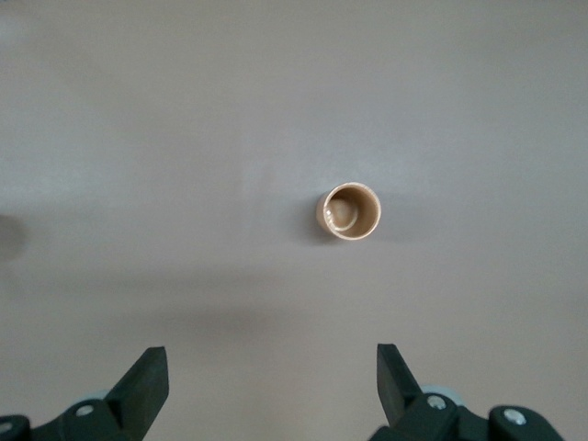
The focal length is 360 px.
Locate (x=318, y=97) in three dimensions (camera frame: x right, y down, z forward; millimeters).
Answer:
(38, -215, 616)

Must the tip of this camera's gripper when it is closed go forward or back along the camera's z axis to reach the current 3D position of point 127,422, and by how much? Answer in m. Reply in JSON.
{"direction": "back", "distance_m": 0.048}

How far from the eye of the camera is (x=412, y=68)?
61.5 cm

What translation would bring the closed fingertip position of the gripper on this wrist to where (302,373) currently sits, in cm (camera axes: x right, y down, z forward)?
(2.3, 21.2, 47.2)

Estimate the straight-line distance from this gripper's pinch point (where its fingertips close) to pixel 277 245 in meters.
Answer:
0.464

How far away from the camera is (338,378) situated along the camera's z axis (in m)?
0.637

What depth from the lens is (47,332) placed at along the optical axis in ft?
2.058

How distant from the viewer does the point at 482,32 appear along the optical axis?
24.13 inches

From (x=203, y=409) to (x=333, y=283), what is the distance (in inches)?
12.90

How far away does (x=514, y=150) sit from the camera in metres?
0.622

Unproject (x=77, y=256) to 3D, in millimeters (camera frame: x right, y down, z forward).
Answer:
(-386, 62, 623)

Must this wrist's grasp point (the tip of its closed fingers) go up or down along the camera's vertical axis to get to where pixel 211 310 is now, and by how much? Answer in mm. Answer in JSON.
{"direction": "down", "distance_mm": 97}

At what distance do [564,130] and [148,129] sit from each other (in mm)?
731

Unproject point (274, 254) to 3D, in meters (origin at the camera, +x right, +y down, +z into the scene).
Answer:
(-0.039, 0.058, 0.627)

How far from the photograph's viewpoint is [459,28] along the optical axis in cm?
61.2

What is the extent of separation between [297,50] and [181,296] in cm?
47.6

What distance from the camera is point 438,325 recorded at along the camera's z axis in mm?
634

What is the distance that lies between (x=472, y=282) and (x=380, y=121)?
32.9cm

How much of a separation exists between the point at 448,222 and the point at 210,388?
20.37 inches

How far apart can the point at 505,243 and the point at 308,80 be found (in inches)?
17.80

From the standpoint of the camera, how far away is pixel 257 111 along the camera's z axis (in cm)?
61.6

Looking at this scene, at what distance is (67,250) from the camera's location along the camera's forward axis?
622 millimetres
